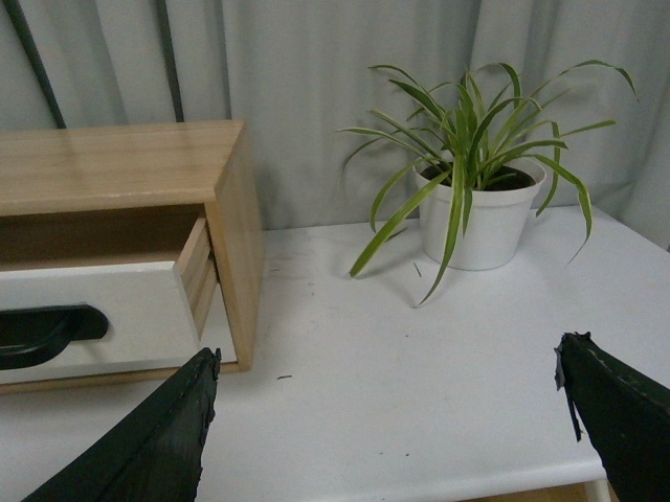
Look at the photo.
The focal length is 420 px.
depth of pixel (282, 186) 0.692 meters
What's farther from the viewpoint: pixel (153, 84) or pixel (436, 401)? Pixel (153, 84)
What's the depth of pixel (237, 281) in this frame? 0.406 meters
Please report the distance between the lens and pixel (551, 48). 0.602 meters
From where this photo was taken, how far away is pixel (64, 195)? 0.340 meters
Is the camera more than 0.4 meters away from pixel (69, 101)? Yep
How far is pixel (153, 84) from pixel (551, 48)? 0.569 meters
